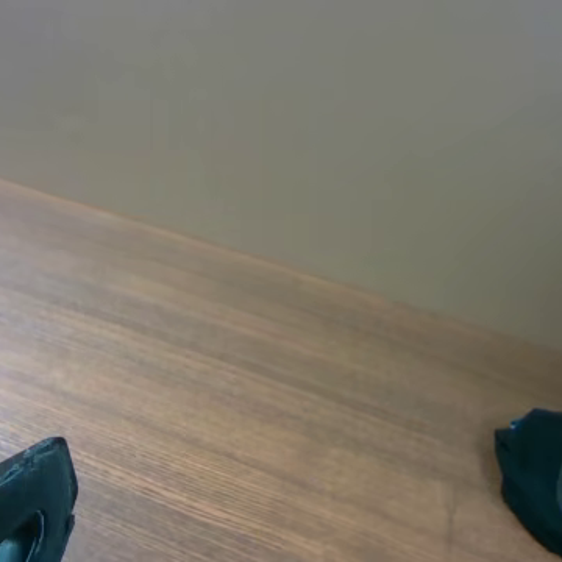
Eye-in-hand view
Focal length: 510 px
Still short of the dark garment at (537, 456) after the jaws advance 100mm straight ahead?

yes

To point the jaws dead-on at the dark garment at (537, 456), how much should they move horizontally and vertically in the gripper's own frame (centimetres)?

Go 15.8cm to the right and 21.2cm down.

